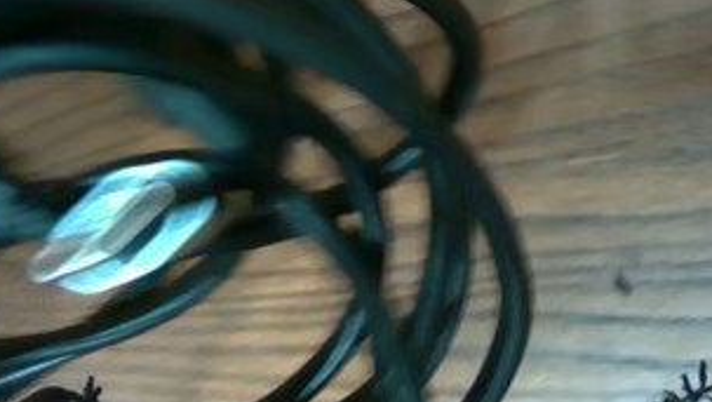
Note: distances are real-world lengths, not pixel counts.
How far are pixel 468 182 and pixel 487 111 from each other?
1.8cm

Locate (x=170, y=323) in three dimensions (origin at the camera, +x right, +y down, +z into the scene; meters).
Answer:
(-0.051, 0.034, 0.219)

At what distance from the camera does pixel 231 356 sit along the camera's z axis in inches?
8.35

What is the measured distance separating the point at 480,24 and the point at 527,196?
3.8cm

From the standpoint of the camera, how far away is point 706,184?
14.5cm

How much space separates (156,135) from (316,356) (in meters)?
0.070

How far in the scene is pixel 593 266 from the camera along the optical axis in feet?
0.525

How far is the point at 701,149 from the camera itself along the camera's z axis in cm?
14.3

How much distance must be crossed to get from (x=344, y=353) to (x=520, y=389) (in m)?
0.043

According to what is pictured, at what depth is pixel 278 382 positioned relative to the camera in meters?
0.207

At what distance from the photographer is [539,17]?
0.150 metres

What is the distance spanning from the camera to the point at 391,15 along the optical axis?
163 millimetres

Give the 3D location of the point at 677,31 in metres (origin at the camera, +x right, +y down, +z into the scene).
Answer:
(0.061, -0.032, 0.139)

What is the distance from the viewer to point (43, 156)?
222mm

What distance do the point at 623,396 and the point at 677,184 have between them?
1.94 inches

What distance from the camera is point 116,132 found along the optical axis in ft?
0.683

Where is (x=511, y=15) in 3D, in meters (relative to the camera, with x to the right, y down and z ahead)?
(0.032, -0.038, 0.152)
